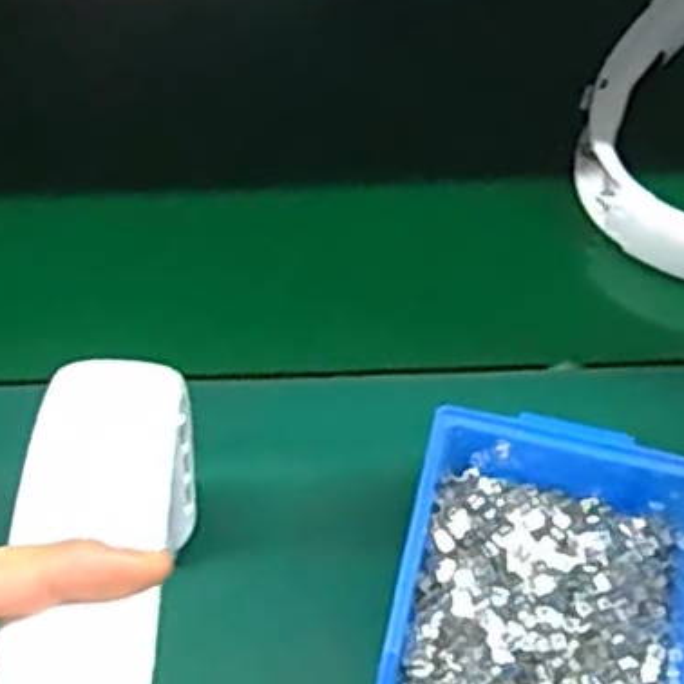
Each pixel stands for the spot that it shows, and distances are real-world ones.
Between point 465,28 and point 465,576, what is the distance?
3.689ft

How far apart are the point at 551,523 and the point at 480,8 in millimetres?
1101

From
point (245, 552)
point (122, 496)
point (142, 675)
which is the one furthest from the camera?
point (245, 552)

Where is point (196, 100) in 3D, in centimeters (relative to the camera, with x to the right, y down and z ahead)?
(-20.9, -34.6, 151.0)

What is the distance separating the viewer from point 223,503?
51.4 centimetres

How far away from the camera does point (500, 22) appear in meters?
1.451

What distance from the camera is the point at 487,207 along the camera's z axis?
652 millimetres

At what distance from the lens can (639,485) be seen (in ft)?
1.622

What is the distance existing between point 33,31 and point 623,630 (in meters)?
1.218

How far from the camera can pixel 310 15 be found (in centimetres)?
146.1

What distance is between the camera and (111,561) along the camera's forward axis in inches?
10.75

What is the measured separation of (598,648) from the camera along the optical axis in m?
0.461

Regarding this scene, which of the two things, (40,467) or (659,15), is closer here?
(40,467)

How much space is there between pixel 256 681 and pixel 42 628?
0.730 ft

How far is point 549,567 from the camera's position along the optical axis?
1.583ft

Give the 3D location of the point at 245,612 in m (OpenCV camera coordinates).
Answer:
(-0.045, 0.125, 0.494)

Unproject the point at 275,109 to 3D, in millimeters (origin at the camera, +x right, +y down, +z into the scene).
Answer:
(-96, -335, 1524)

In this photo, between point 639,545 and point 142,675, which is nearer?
point 142,675

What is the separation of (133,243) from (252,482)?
211 mm

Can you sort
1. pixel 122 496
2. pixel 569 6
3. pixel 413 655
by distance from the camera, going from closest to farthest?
pixel 122 496
pixel 413 655
pixel 569 6

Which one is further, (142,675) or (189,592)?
(189,592)

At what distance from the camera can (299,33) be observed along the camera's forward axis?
1.475 meters

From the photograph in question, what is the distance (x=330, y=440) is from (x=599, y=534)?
0.133 meters
